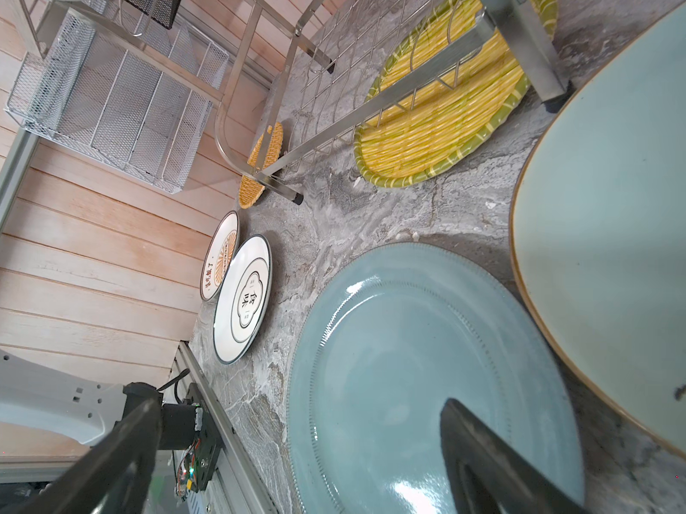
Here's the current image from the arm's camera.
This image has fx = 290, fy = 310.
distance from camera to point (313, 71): 55.0 centimetres
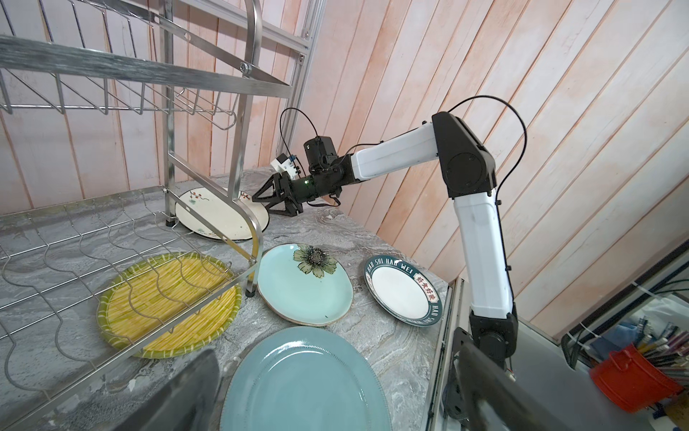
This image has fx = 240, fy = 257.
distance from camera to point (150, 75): 16.1 centimetres
